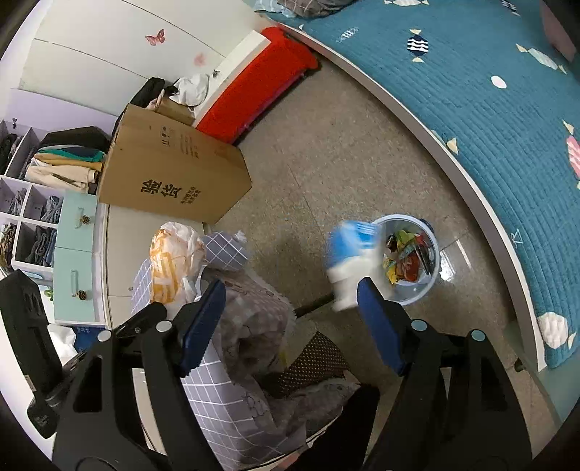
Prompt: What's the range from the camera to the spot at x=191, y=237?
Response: 203mm

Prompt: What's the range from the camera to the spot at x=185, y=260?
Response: 188mm

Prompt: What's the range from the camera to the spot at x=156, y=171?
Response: 924mm

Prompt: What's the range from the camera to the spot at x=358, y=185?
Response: 914mm

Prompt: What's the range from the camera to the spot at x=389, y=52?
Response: 438mm

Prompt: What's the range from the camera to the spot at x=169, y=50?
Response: 919mm

